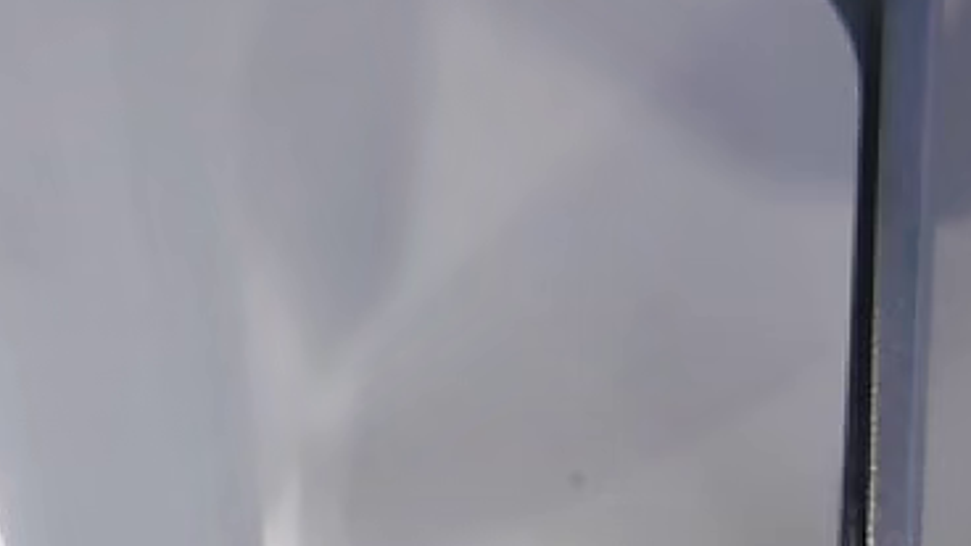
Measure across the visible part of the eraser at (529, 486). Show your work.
Actual span: about 6.3 cm
Endpoints: (262, 486), (840, 486)
Span in the image = 840 - 262 = 578 px
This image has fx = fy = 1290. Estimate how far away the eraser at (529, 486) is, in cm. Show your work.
Depth = focal length * actual span / span in the image = 1290 * 6.3 / 578 = 14.1 cm
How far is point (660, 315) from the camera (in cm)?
13.2
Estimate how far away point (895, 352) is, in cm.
16.5
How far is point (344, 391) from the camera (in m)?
0.139
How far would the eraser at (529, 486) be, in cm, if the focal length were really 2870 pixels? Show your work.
Depth = focal length * actual span / span in the image = 2870 * 6.3 / 578 = 31.3 cm
